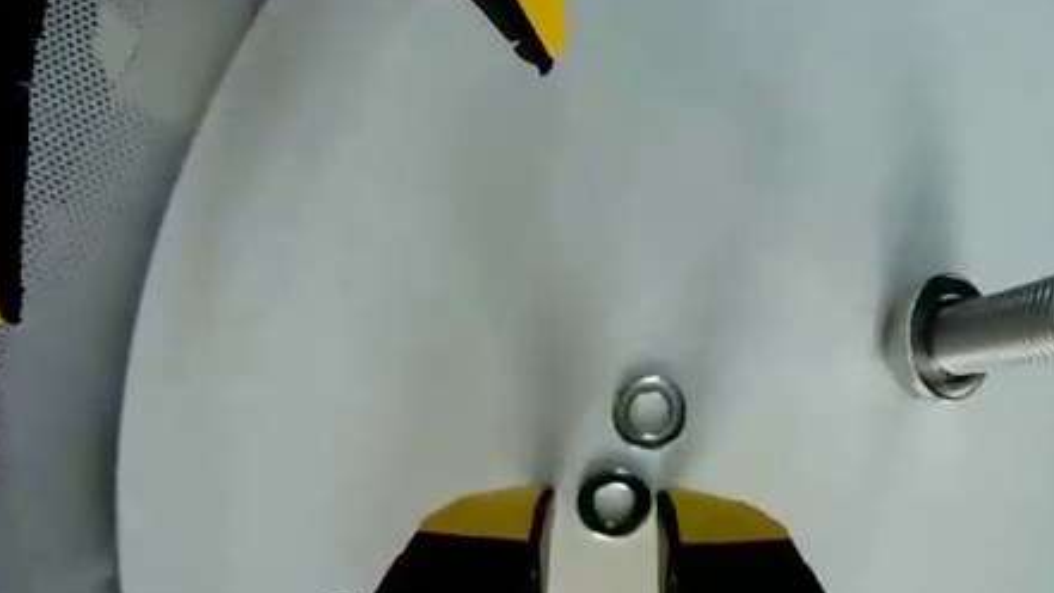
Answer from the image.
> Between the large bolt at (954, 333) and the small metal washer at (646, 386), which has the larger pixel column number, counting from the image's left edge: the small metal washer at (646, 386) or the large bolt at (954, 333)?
The large bolt.
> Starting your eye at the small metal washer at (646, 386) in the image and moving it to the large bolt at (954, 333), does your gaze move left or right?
Right.
